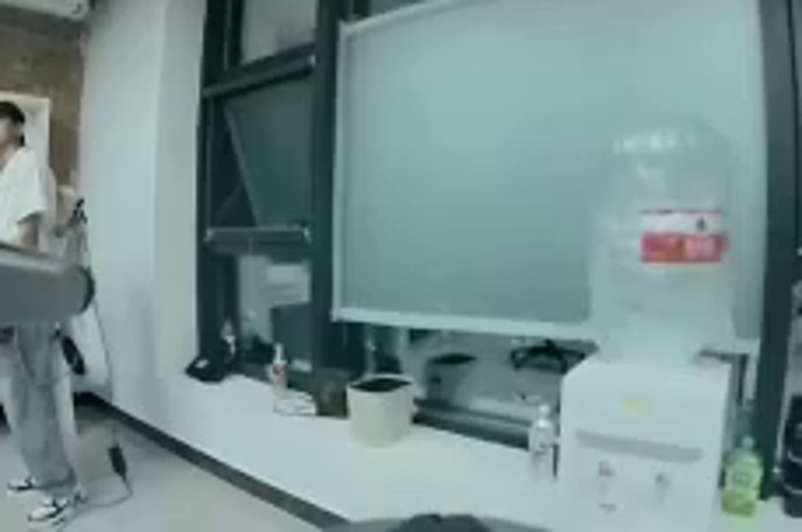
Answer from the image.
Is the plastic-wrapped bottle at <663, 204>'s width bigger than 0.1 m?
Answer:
Yes.
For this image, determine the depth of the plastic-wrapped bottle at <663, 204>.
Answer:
35.2 in.
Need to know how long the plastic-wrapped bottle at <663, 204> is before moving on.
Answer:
16.6 in.
